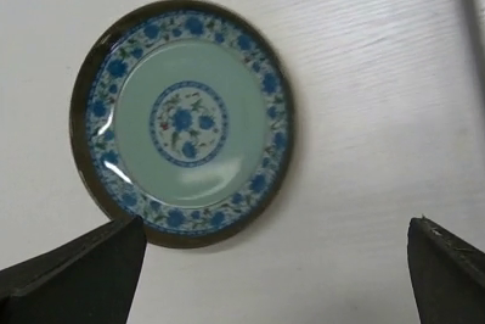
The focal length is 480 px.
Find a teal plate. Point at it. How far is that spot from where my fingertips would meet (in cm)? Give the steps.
Where the fingertips would meet: pixel (272, 229), depth ~ 14.9 cm
Teal plate: pixel (181, 112), depth ~ 30.2 cm
Ahead = object depth - fingertip depth = 30.2 - 14.9 = 15.3 cm
Right of the fingertips ~ -6.3 cm
Down from the fingertips ~ -5.6 cm
Straight-line distance = sqrt(ahead**2 + right**2 + down**2) = sqrt(15.3**2 + (-6.3)**2 + (-5.6)**2) = 17.5 cm
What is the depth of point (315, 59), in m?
0.290
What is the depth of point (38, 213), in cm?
34.3
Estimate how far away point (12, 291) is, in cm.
8.5
